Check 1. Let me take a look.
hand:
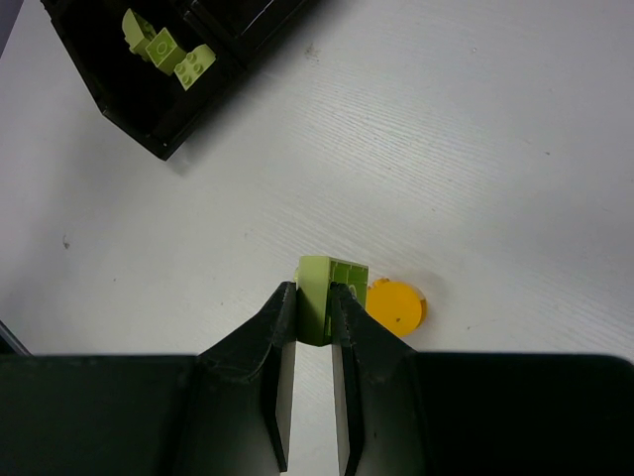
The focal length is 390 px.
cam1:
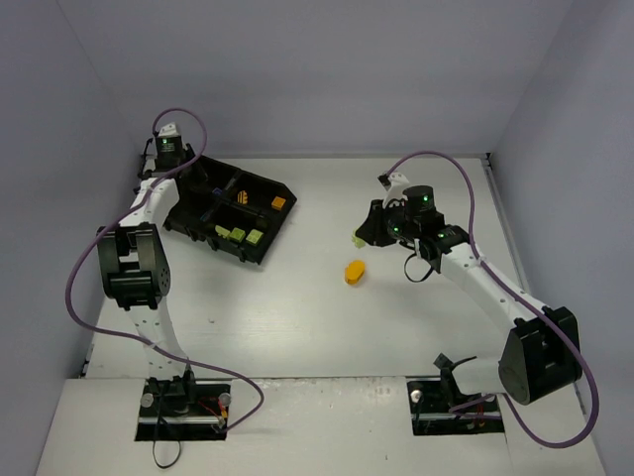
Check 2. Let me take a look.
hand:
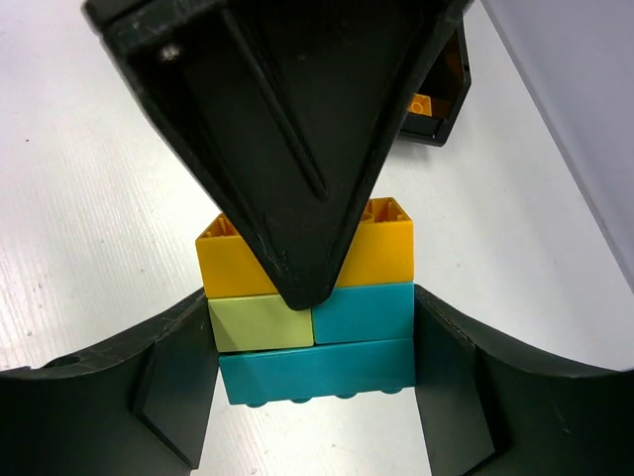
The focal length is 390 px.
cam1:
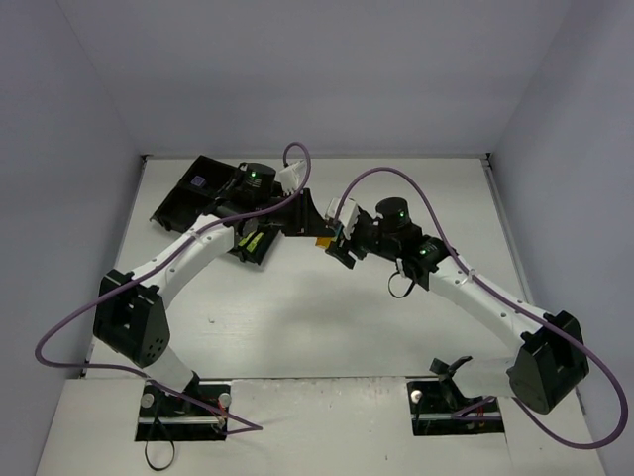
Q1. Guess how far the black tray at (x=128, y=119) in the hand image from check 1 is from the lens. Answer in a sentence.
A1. By my estimate, the black tray at (x=128, y=119) in the hand image from check 1 is 0.356 m from the camera.

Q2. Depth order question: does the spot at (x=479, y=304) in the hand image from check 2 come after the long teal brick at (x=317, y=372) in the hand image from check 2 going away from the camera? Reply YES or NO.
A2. YES

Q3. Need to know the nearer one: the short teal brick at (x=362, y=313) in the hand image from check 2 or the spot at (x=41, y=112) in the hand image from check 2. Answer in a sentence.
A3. Comparing the short teal brick at (x=362, y=313) in the hand image from check 2 and the spot at (x=41, y=112) in the hand image from check 2, the smaller distance from the camera belongs to the short teal brick at (x=362, y=313) in the hand image from check 2.

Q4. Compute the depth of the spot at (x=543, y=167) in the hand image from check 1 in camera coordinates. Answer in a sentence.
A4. The distance between the lens and the spot at (x=543, y=167) in the hand image from check 1 is 0.272 m.

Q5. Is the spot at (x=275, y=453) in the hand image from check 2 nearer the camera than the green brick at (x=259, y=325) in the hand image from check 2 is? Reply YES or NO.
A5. NO

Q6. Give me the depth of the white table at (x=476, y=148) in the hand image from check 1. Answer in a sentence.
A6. The range from the camera to the white table at (x=476, y=148) in the hand image from check 1 is 0.291 m.

